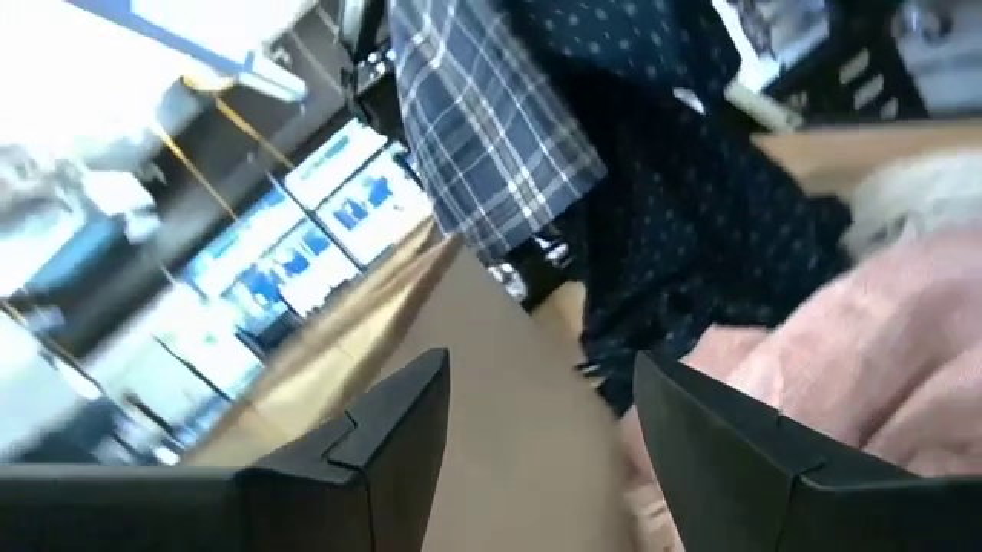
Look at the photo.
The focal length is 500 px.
Q: lateral offset of the navy dotted cloth at x=692, y=183 from the end effector's fingertips. -> right 13.2 cm
How far in the gripper's pointing direction does the navy dotted cloth at x=692, y=183 lie beyond the fingertips? -> 26.7 cm
